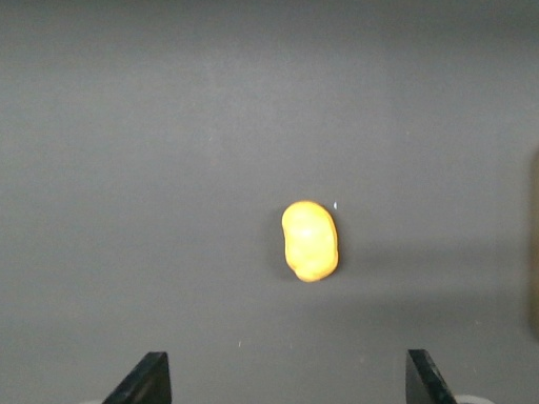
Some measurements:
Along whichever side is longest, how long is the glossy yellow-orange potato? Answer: 9.2 centimetres
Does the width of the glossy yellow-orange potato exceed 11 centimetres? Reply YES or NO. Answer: NO
